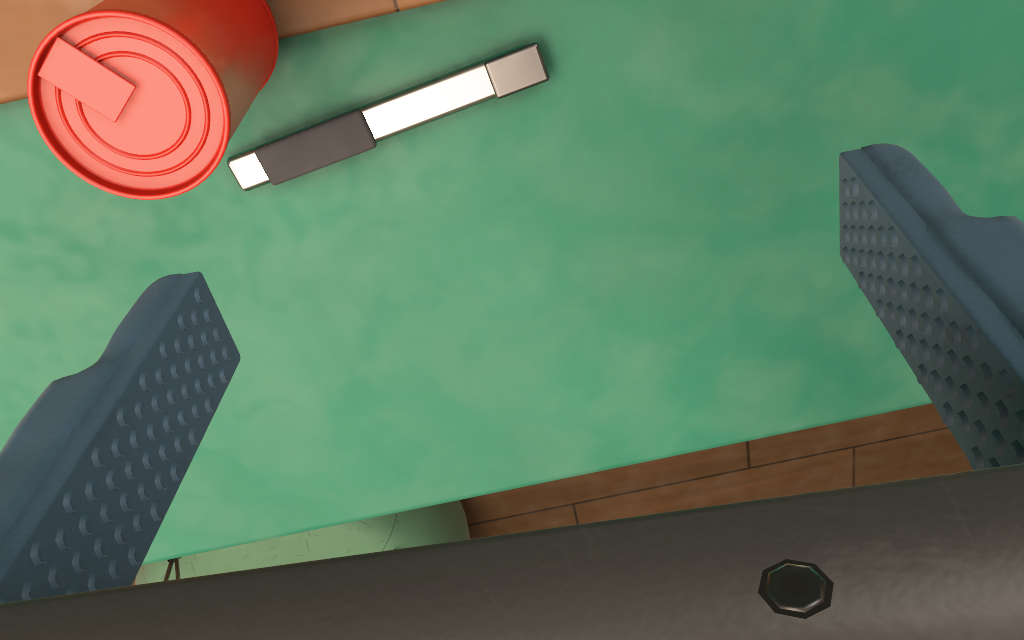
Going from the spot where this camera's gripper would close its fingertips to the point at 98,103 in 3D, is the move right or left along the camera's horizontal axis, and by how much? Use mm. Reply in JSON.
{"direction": "left", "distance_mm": 124}

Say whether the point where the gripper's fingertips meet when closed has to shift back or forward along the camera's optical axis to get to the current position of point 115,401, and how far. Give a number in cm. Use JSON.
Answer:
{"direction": "back", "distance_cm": 3.0}

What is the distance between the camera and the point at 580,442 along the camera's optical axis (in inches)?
18.72

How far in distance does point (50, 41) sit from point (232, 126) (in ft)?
0.177

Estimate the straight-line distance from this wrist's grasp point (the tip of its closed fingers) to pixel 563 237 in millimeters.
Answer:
259

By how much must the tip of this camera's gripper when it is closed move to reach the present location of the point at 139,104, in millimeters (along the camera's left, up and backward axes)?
(113, 55, -107)

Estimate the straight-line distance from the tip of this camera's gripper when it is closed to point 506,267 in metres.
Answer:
0.263

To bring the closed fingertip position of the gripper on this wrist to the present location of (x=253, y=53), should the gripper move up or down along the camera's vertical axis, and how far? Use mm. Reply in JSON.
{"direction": "up", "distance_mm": 83}

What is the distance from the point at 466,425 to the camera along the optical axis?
0.463 m

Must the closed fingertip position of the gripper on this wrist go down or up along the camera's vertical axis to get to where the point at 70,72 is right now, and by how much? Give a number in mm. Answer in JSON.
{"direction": "up", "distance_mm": 62}

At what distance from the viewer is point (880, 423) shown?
1476 mm

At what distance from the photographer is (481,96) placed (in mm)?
364

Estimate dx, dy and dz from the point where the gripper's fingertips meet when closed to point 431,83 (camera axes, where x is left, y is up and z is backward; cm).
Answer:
(3.5, 8.9, -20.8)

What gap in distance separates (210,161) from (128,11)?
48 mm

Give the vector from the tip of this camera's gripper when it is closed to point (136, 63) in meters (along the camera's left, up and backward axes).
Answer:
(0.111, 0.065, -0.101)

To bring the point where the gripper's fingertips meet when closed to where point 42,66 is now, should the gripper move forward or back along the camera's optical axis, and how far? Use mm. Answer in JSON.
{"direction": "forward", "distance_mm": 98}

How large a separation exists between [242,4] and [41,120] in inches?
3.36

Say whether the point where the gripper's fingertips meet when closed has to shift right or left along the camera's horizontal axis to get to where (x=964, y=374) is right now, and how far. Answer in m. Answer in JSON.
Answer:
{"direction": "right", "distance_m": 0.052}

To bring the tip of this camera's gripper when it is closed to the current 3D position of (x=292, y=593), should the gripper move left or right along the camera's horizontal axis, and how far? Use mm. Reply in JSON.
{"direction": "left", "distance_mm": 18}

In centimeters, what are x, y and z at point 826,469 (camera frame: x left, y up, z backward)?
(-55.7, -26.5, -152.3)
